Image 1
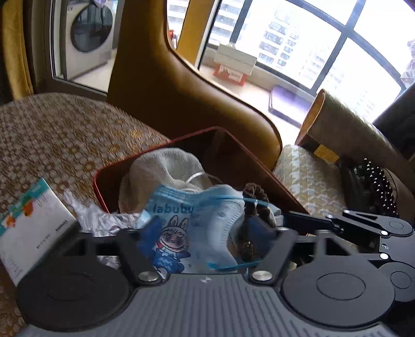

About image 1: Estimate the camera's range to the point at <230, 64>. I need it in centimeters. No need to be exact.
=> 175 centimetres
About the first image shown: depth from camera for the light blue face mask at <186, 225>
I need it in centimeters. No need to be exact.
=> 15 centimetres
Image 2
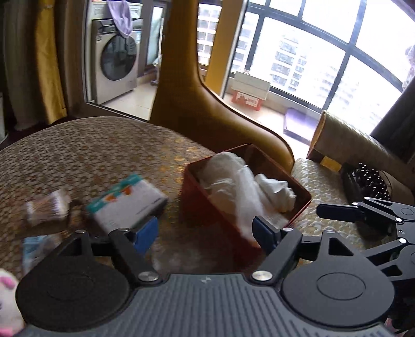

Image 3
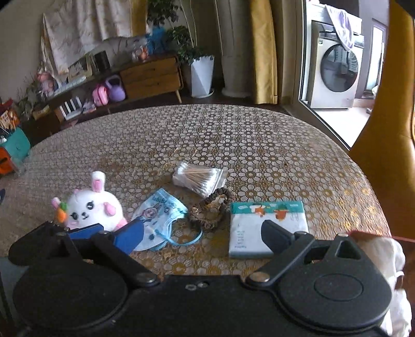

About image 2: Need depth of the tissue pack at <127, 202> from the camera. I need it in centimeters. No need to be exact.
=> 29 centimetres
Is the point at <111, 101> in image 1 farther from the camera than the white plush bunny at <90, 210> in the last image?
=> yep
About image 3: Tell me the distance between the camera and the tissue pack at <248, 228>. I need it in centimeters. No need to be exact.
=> 25 centimetres
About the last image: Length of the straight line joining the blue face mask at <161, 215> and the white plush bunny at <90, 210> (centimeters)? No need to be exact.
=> 11 centimetres
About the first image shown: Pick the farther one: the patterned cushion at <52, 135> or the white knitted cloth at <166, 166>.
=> the patterned cushion
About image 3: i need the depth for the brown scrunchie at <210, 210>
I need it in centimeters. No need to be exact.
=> 31 centimetres
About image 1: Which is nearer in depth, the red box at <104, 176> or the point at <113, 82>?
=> the red box at <104, 176>
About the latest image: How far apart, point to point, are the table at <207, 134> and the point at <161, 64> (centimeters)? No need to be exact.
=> 131 centimetres
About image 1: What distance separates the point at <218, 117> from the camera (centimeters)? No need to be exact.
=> 52 centimetres
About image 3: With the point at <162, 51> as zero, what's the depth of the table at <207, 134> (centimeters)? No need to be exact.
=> -105 centimetres
